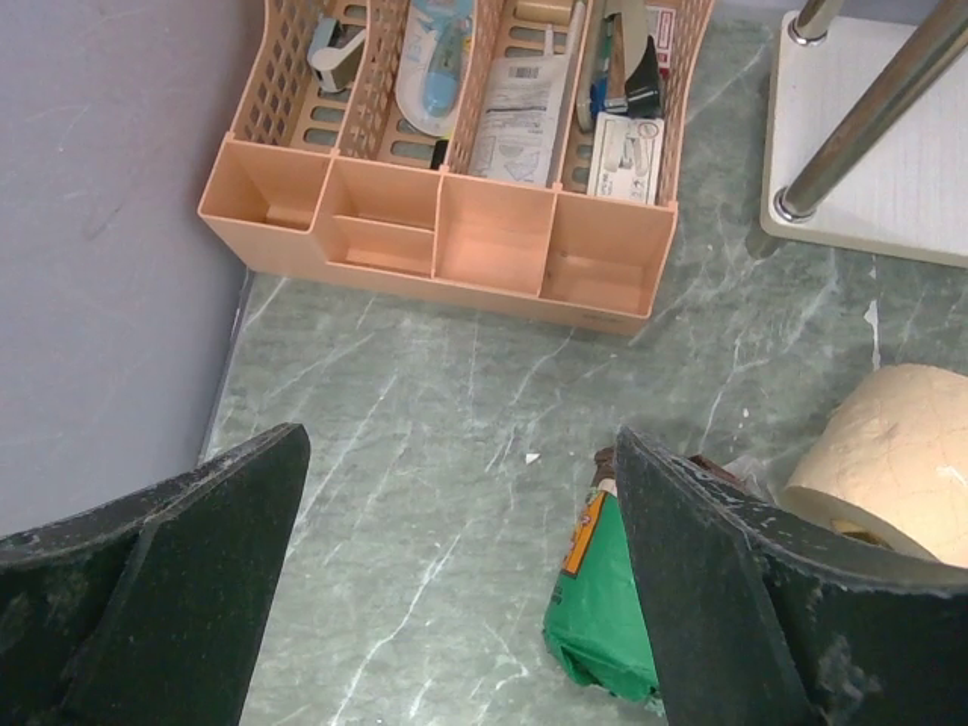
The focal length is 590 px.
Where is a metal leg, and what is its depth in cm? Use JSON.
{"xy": [940, 41], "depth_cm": 28.1}
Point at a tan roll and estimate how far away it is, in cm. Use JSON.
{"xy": [882, 480], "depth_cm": 34.0}
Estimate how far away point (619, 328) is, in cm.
46.0
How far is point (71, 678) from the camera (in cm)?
6.5
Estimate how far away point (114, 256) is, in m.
0.358
